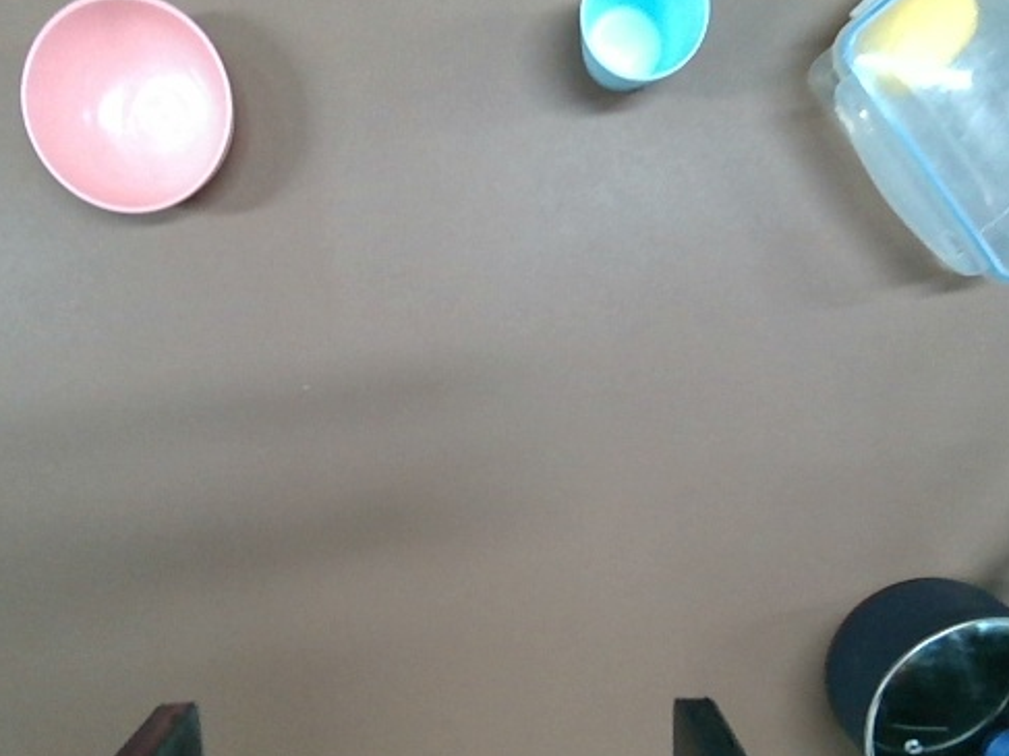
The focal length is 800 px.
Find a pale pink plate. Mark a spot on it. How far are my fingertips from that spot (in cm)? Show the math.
Where the fingertips would meet: at (441, 711), depth ~ 16.4 cm
Pale pink plate: at (127, 90), depth ~ 55.6 cm
Forward = object depth - fingertip depth = 55.6 - 16.4 = 39.2 cm
Right of the fingertips ~ -24.5 cm
Down from the fingertips ~ -29.0 cm
Straight-line distance = sqrt(forward**2 + right**2 + down**2) = sqrt(39.2**2 + (-24.5)**2 + (-29.0)**2) = 54.6 cm
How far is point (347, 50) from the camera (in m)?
0.56
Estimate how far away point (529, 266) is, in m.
0.59
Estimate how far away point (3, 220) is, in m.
0.59
